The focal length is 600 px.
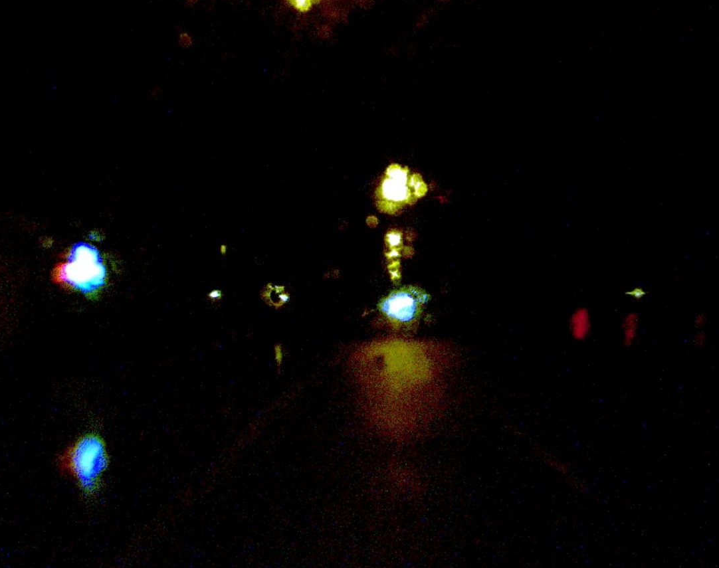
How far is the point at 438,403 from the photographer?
28.8ft

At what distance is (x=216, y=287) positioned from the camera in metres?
38.0

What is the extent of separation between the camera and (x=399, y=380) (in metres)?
11.2

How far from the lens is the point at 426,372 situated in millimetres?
12652

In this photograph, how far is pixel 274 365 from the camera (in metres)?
16.8

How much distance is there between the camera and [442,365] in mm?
13651

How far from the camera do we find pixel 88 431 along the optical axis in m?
9.19

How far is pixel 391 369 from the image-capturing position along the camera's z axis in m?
13.5

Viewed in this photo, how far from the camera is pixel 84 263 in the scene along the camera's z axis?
17850 mm
